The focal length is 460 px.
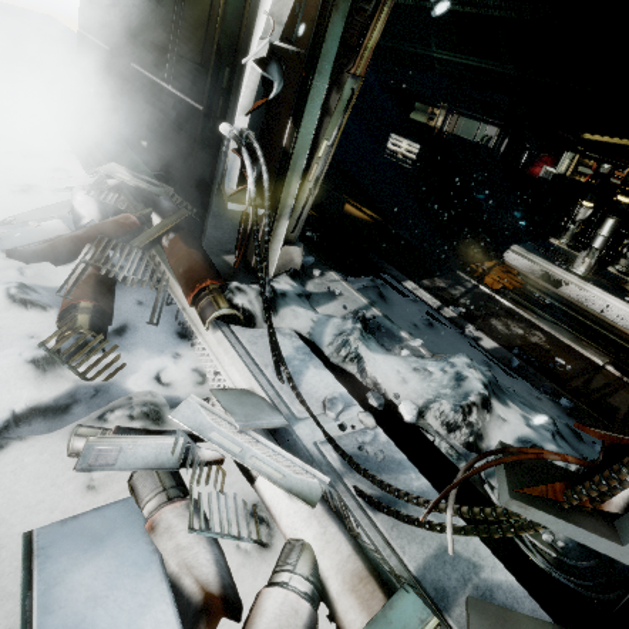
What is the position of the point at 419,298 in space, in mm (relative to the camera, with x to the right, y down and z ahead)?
(1473, -251, 6426)

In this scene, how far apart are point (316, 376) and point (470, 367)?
3.98 feet

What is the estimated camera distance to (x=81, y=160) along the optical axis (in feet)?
21.2

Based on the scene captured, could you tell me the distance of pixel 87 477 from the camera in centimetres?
259

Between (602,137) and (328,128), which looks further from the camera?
(602,137)

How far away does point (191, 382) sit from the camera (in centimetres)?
332

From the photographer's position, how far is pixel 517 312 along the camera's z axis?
23.2 ft

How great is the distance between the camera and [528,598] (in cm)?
240

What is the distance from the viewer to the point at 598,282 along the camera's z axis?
8308mm

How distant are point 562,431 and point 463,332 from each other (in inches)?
73.1

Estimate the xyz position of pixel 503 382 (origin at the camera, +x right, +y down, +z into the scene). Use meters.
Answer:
(2.02, 0.70, 4.98)

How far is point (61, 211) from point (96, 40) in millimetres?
5757

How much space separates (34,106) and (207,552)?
9.50 metres

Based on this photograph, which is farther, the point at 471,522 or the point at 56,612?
the point at 471,522

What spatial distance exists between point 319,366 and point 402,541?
4.57 feet

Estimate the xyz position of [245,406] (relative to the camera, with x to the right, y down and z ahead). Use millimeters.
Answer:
(-431, 563, 2900)

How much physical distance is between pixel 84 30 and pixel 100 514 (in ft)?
33.8

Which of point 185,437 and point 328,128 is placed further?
point 328,128

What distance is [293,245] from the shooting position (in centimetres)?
451

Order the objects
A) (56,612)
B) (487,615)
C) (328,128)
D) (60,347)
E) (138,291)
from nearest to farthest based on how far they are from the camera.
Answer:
(56,612), (487,615), (60,347), (328,128), (138,291)

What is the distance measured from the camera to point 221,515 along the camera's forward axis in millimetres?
2305

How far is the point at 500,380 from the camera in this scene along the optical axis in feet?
16.3

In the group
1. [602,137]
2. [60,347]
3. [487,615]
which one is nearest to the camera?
[487,615]
